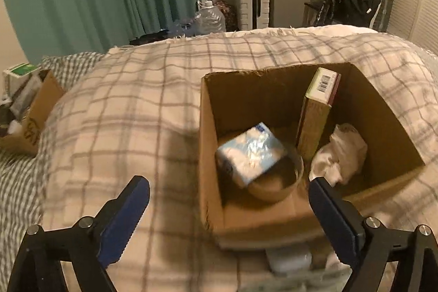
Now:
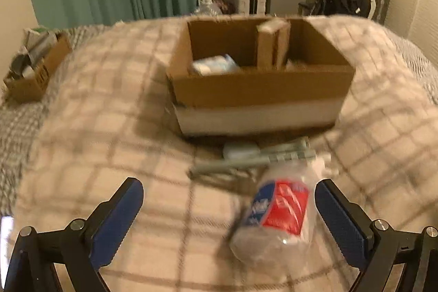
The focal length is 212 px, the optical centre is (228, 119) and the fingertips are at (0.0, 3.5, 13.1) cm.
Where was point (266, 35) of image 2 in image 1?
[318, 106]
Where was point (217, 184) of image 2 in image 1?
out of view
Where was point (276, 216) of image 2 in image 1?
out of view
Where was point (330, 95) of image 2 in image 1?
[393, 193]
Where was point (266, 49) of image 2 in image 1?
[316, 125]
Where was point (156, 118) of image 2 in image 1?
[184, 231]
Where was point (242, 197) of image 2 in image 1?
out of view
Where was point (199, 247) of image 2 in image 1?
out of view
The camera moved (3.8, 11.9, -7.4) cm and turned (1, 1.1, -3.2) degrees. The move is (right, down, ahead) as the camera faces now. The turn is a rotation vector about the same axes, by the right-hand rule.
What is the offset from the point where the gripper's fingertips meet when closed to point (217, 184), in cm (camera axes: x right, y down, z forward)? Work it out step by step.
Same point in image 1: out of view, so can't triangulate
Estimated depth ≈ 21.1 cm
Right of the camera ≈ -1.0 cm
Down from the camera ≈ 6.7 cm
Offset = (right, down, depth) - fingertips = (-1.0, 6.7, 21.1) - (0.0, 3.5, 13.1) = (-1.0, 3.2, 8.0) cm
Is that point where the fingertips would close? no
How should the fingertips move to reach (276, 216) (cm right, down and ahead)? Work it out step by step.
Same point in image 1: out of view, so can't triangulate
Estimated depth ≈ 14.2 cm
Right of the camera ≈ 3.5 cm
Down from the camera ≈ 7.1 cm
Offset = (right, down, depth) - fingertips = (3.5, 7.1, 14.2) - (0.0, 3.5, 13.1) = (3.5, 3.6, 1.1) cm
Is that point where the fingertips would close? no
